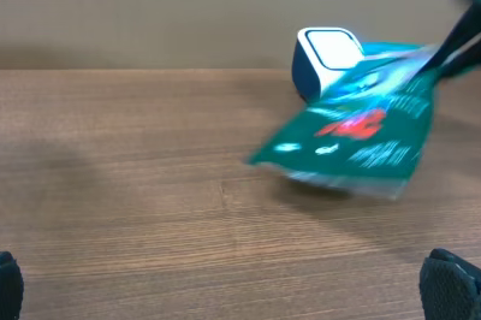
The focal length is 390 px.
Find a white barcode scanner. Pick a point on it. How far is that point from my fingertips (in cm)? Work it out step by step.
Where the fingertips would meet: pixel (220, 273), depth ≈ 9.5 cm
White barcode scanner: pixel (327, 47), depth ≈ 51.3 cm
Forward = object depth - fingertip depth = 51.3 - 9.5 = 41.8 cm
Right of the fingertips ≈ 13.6 cm
Down from the fingertips ≈ -14.8 cm
Total distance = sqrt(forward^2 + right^2 + down^2) = sqrt(41.8^2 + 13.6^2 + (-14.8)^2) = 46.4 cm
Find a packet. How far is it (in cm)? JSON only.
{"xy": [346, 147], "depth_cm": 32.5}
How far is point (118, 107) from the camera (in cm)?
49.2
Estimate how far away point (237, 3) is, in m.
0.573
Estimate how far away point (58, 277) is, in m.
0.278
